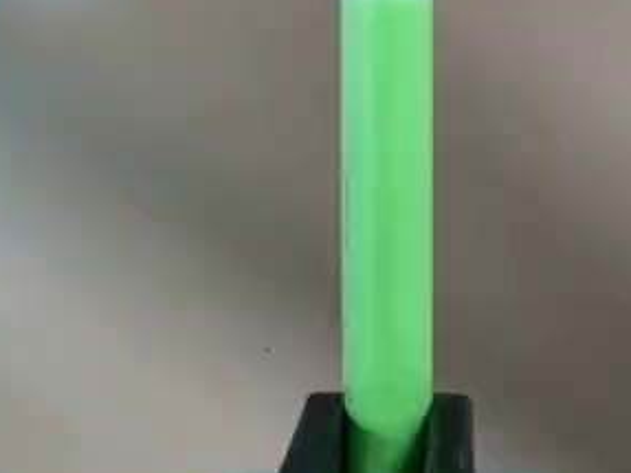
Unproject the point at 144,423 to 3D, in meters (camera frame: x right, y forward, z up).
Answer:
(-0.112, 0.601, -0.123)

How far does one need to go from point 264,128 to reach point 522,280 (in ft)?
0.66

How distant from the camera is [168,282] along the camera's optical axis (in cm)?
59.9

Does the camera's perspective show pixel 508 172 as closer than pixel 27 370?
Yes

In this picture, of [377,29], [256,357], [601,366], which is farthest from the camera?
[256,357]

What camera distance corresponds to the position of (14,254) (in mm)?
620

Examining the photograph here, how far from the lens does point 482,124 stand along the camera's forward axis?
0.56 m

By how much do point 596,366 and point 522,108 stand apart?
17.6 cm

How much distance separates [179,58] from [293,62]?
0.263 ft

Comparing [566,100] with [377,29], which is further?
[566,100]

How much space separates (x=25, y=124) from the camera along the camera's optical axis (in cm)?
62.0

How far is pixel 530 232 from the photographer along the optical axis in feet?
1.81

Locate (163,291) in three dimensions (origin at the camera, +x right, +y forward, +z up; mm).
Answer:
(-100, 599, -36)

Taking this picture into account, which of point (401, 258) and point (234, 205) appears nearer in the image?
point (401, 258)

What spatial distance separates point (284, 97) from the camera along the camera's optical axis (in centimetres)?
58.4

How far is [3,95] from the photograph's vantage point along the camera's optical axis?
0.62 meters

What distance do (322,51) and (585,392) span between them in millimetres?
287

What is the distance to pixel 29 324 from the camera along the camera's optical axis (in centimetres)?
61.7

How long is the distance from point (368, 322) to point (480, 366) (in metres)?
0.43

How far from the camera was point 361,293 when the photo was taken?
0.466ft

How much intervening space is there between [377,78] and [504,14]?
454 millimetres

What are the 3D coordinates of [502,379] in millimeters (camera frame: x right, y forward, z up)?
(122, 555, -93)

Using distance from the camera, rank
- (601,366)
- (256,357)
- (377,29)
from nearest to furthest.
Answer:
1. (377,29)
2. (601,366)
3. (256,357)
